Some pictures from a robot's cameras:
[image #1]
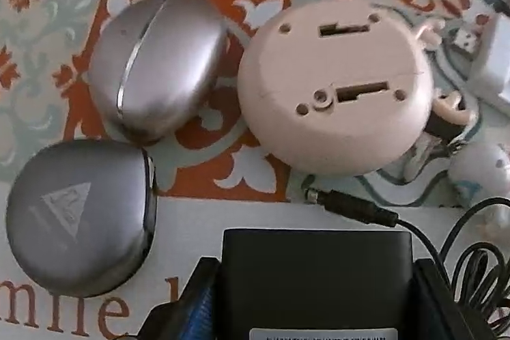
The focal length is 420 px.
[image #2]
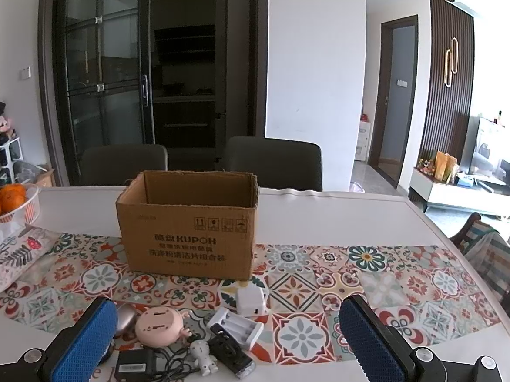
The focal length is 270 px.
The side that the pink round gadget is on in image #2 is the left.
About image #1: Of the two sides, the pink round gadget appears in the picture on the right.
